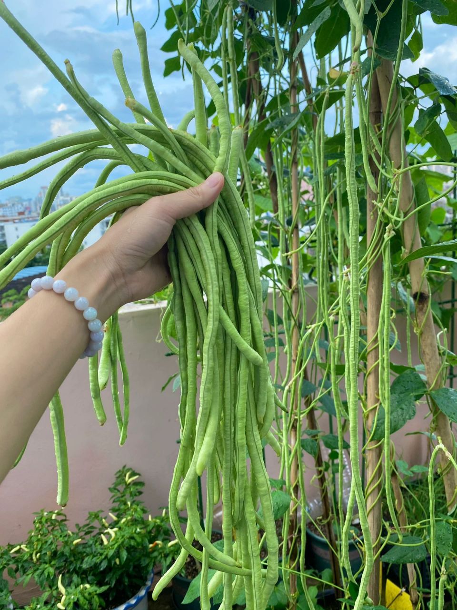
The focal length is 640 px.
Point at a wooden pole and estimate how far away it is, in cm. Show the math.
Location: (297, 307)
Edge pixels: (293, 34), (293, 606)
Size in the image = 606 - 34 = 572 px
Actual size ~ 133.1 cm
Distance from the camera = focal length * actual size / size in the image = 640 * 133.1 / 572 = 148.9 cm
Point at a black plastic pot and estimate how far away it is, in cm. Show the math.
Location: (324, 552)
Edge pixels: (306, 548), (361, 562)
Size in the image = sqrt((361 - 306)**2 + (562 - 548)**2) = 57 px
Actual size ~ 20.0 cm
Distance from the camera = focal length * actual size / size in the image = 640 * 20.0 / 57 = 224.6 cm
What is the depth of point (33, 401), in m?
0.828
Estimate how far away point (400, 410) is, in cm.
115.4
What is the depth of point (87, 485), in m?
2.232
